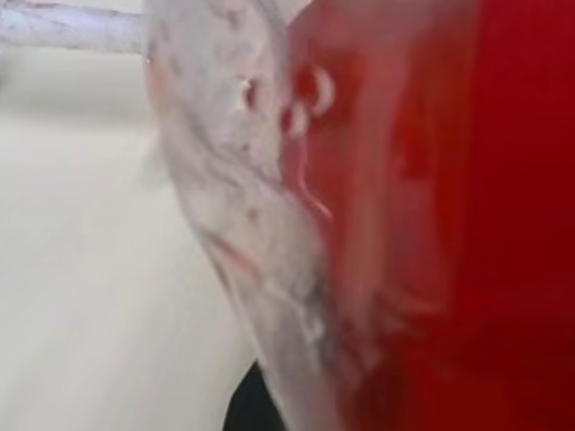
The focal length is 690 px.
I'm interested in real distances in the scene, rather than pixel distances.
- point column 160, row 381 distance from point column 54, row 353: 3.1 centimetres
- point column 160, row 381 camera range: 17.6 centimetres
- point column 103, row 397 → point column 94, row 367 length: 1.0 centimetres
- Euclidean point column 72, row 313–point column 28, row 25: 8.7 centimetres
- camera-to-point column 103, row 397 distance: 17.5 centimetres
- point column 94, row 367 depth value: 18.1 centimetres
- distance from camera to point column 72, row 313: 19.5 centimetres
- sensor-to-point column 54, row 353 distance: 18.6 centimetres
